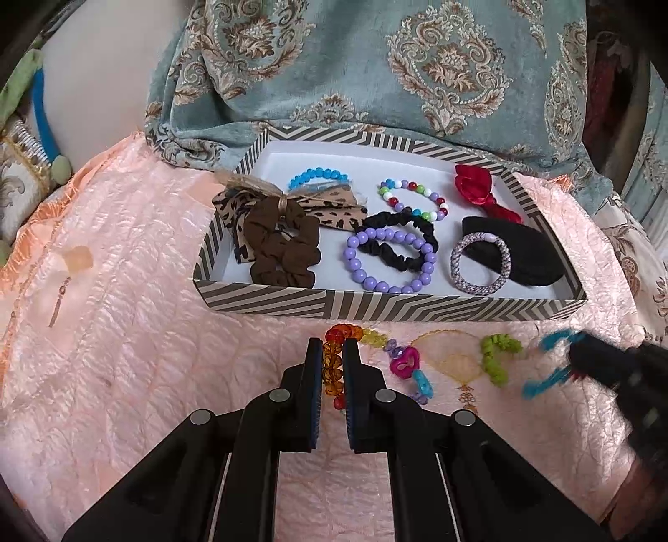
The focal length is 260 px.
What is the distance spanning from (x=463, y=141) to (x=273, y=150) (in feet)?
0.954

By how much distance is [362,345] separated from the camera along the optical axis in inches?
6.11

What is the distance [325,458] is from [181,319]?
4.85 inches

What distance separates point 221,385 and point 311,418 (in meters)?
0.080

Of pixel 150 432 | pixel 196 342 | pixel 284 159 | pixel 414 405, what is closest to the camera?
pixel 414 405

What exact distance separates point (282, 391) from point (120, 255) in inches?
8.67

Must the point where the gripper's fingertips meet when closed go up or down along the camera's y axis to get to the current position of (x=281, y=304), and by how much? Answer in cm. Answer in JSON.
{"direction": "up", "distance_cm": 2.1}

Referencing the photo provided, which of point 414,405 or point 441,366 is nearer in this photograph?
point 414,405

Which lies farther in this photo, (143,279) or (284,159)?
(284,159)

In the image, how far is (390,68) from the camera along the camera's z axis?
269mm

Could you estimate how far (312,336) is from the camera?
0.508 feet

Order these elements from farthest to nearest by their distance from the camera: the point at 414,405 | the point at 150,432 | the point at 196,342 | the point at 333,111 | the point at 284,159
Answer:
the point at 333,111
the point at 284,159
the point at 196,342
the point at 150,432
the point at 414,405

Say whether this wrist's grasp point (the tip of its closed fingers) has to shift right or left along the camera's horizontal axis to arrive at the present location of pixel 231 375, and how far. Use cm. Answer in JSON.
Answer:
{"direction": "left", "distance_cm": 5.9}

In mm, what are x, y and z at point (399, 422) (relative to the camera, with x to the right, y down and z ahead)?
(20, 43, 67)

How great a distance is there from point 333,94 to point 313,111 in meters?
0.041

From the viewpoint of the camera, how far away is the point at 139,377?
0.115 m

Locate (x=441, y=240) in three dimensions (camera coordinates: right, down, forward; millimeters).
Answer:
(98, -36, 219)

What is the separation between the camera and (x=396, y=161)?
0.294 meters

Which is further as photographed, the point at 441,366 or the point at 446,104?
the point at 446,104

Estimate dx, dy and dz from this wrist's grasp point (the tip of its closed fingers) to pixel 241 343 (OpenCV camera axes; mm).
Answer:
(-56, 4, 15)

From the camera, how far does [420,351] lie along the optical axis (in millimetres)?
157

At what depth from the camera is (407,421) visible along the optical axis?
2.62 inches

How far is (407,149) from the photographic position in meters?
0.282

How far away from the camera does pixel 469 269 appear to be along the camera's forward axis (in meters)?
0.204

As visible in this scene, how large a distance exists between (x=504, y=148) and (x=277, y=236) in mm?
414

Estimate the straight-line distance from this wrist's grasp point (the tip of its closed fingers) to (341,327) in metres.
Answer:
0.020

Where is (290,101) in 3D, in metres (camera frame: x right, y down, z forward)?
(-0.062, -0.253, 0.296)
